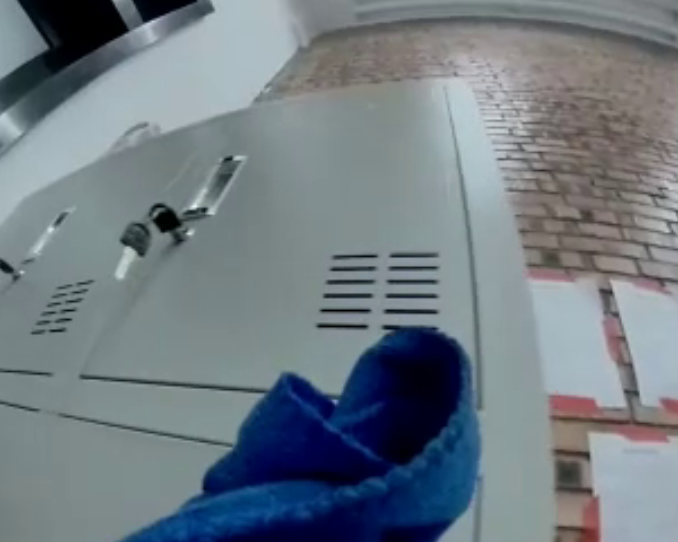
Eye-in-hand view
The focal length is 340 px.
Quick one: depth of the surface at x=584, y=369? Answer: approximately 22.3 in
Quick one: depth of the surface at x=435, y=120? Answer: approximately 14.2 in
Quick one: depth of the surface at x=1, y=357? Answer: approximately 9.8 in
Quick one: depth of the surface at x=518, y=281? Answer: approximately 7.5 in
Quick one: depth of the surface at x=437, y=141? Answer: approximately 12.9 in
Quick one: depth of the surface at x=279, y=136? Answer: approximately 16.0 in
